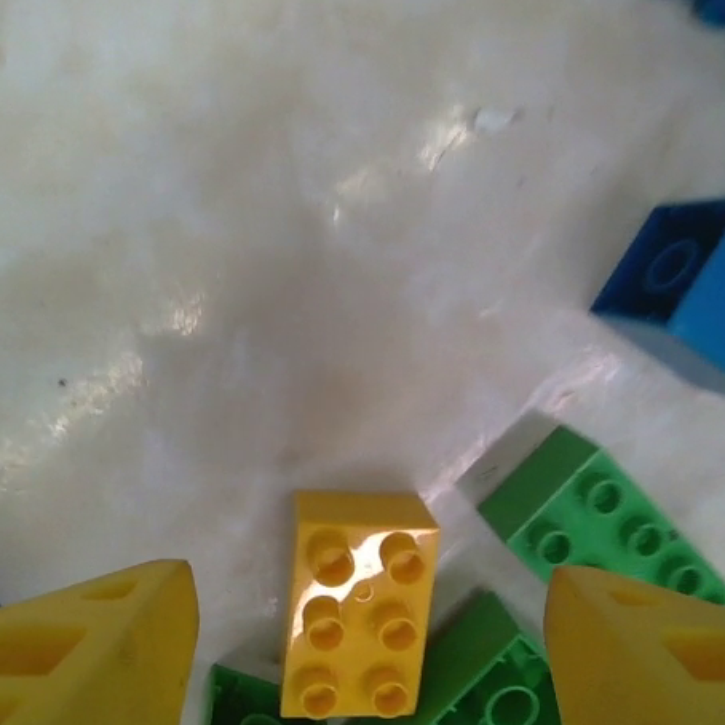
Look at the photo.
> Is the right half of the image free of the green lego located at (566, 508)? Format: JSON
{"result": "no"}
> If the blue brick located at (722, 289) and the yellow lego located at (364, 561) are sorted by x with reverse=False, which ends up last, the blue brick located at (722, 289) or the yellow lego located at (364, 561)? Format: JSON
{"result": "the blue brick"}
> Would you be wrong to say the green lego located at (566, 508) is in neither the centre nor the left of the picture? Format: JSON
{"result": "no"}
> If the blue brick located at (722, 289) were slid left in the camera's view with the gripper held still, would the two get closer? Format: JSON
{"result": "yes"}
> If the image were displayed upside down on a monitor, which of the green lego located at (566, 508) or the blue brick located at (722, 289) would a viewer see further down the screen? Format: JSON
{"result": "the blue brick"}
